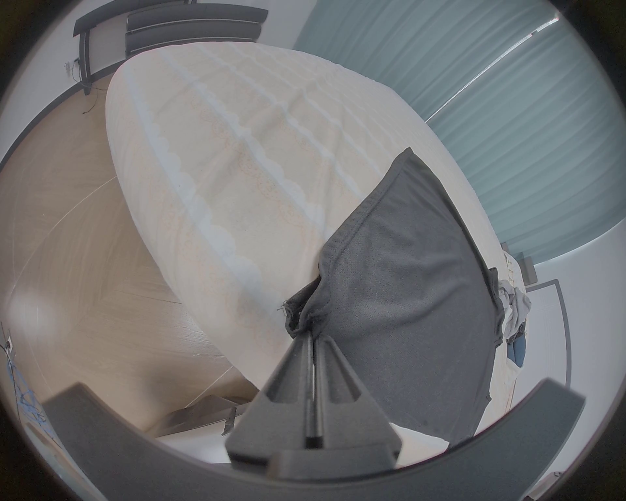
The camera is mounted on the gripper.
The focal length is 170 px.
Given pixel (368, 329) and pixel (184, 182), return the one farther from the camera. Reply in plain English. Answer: Pixel (368, 329), it's more distant.
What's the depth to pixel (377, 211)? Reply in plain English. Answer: About 185mm from the camera.
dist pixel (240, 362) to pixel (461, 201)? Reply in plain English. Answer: Somewhere around 695mm.
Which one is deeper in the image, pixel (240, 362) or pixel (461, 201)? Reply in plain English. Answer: I'd go with pixel (461, 201).
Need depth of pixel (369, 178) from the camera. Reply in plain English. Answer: Somewhere near 207mm.
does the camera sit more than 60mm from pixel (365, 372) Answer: yes
